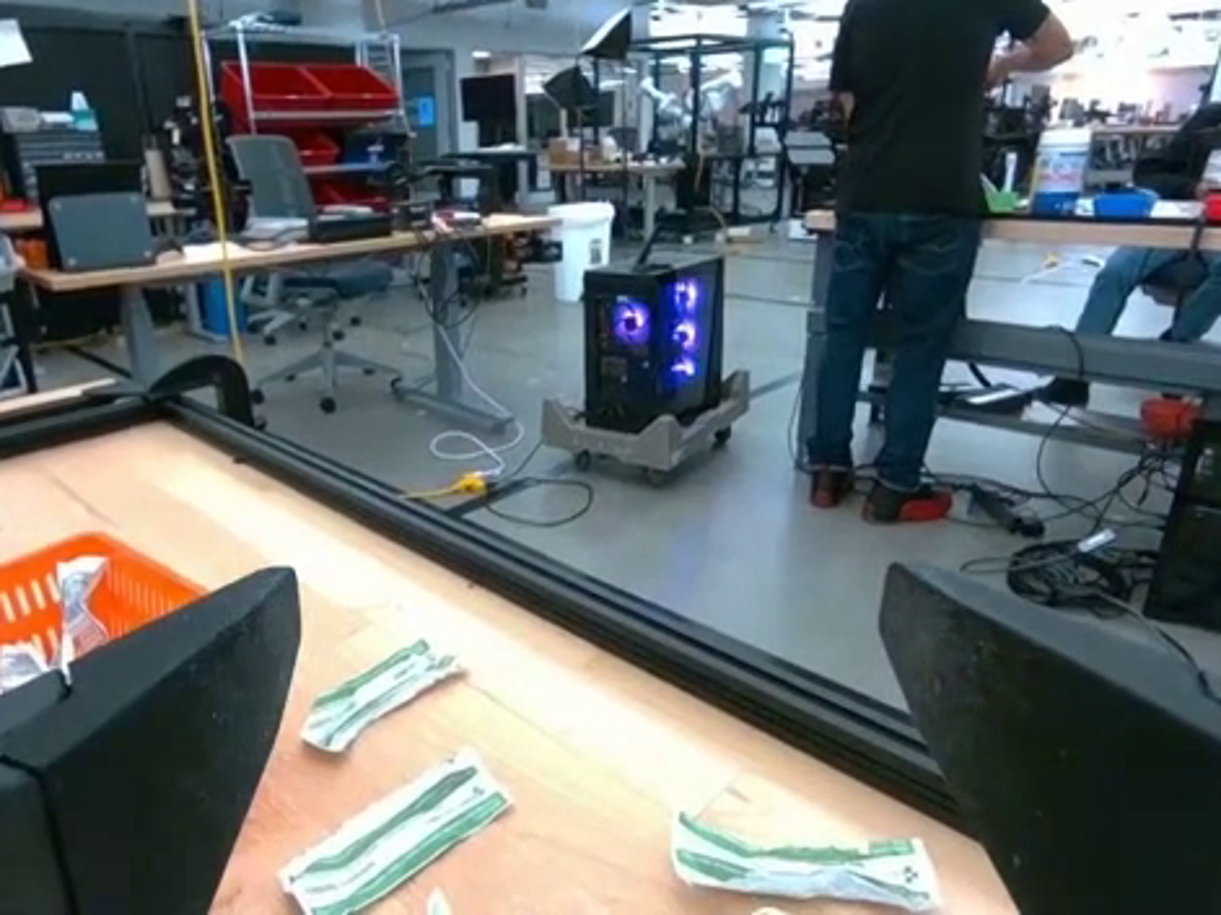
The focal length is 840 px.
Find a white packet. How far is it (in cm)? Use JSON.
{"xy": [880, 874], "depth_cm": 26.2}
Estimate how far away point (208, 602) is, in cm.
9.0
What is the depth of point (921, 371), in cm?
185.5
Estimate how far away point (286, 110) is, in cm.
356.7
